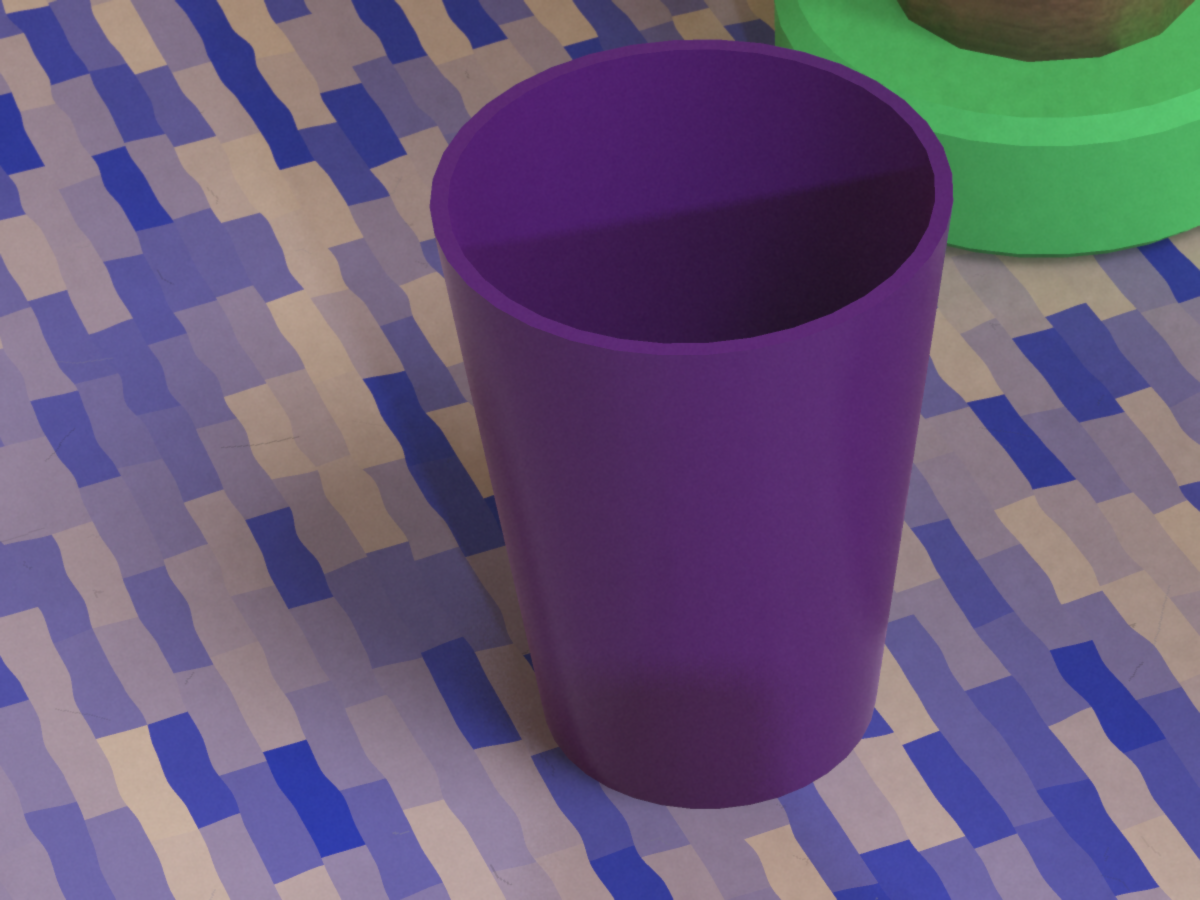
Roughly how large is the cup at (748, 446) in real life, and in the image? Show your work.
Physical size ≈ 13.4 cm
Endpoints: (656, 42), (823, 775)
Size in pixels = √((823 - 656)² + (775 - 42)²) = 752 px
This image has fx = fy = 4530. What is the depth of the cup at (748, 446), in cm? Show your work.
Depth = focal length × physical size / size in pixels = 4530 × 13.4 / 752 = 80.7 cm
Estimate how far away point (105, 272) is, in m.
0.928
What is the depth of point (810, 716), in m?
0.792
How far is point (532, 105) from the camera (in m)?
0.777
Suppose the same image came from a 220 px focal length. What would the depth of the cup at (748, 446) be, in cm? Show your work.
Depth = focal length × physical size / size in pixels = 220 × 13.4 / 752 = 3.9 cm
